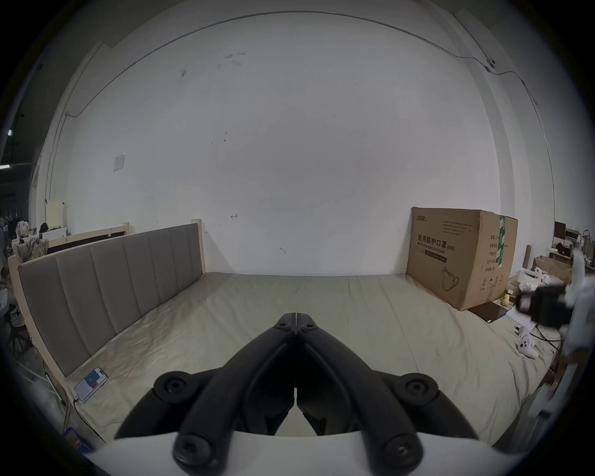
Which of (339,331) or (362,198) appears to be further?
(362,198)

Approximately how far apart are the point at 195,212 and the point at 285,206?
25.92 inches

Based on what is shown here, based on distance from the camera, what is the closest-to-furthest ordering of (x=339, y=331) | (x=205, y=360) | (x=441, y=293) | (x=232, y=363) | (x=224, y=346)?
1. (x=232, y=363)
2. (x=205, y=360)
3. (x=224, y=346)
4. (x=339, y=331)
5. (x=441, y=293)

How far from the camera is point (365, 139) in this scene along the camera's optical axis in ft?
3.374

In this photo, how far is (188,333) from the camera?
1.644 feet

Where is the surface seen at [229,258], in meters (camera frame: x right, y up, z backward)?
(-0.483, -0.141, -1.177)

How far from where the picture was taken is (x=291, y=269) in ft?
3.883

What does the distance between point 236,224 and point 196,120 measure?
905 millimetres

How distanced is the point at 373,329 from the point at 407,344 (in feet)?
0.483

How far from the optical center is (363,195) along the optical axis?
109.7 cm

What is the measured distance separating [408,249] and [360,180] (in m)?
0.626

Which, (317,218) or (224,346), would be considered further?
(317,218)

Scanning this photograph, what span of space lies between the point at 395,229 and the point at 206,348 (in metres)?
1.270

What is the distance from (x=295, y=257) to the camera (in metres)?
1.171

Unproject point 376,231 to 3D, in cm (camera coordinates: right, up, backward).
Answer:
(53.8, 4.8, -113.7)

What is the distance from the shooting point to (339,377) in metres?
0.052

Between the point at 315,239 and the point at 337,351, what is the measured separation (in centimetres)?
109.0

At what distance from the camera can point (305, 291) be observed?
91.9 centimetres

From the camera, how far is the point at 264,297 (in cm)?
83.7

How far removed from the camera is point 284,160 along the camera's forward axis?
1.070 meters

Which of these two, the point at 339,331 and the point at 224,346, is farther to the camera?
the point at 339,331

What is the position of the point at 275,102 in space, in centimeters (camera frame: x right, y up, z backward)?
(-15.3, 96.0, -99.4)

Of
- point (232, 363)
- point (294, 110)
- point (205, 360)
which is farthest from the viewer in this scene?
point (294, 110)
